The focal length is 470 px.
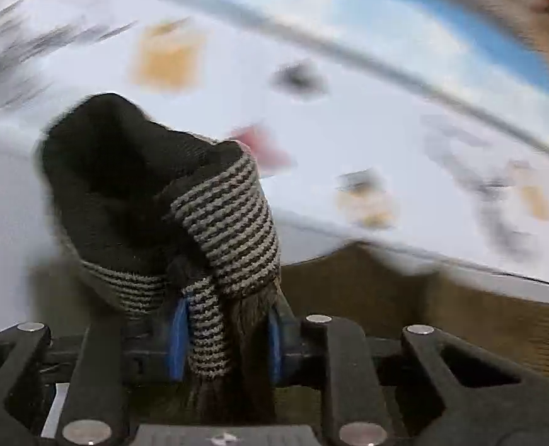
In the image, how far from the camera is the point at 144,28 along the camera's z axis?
0.50 m

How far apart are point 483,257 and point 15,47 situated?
1.904 feet

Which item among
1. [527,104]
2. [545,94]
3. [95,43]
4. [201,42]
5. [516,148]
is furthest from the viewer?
[545,94]

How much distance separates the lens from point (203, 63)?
506 mm

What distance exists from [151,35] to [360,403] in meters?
0.51

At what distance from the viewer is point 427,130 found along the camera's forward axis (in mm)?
652

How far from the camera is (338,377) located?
81mm

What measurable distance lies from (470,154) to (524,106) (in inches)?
15.50

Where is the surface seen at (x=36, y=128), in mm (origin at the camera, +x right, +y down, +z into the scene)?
(-201, -78, 357)

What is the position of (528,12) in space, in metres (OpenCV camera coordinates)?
(0.915, -0.706, 1.354)

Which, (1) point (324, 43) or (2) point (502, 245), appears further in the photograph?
(1) point (324, 43)

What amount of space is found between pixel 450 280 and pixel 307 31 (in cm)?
43.0

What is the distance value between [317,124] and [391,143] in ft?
0.37

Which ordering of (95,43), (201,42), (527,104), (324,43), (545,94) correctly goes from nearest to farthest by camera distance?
(95,43) < (201,42) < (324,43) < (527,104) < (545,94)

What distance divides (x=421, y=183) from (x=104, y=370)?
0.54 m

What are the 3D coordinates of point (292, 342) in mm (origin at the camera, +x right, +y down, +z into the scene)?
(4, 28, 107)

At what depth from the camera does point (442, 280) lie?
1.299ft

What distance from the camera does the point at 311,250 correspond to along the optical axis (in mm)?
422

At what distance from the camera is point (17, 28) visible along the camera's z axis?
40.6 cm

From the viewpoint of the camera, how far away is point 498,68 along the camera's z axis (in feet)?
3.24

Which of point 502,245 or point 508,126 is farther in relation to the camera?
point 508,126

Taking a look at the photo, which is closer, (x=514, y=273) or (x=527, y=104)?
(x=514, y=273)

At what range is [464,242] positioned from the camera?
542 mm
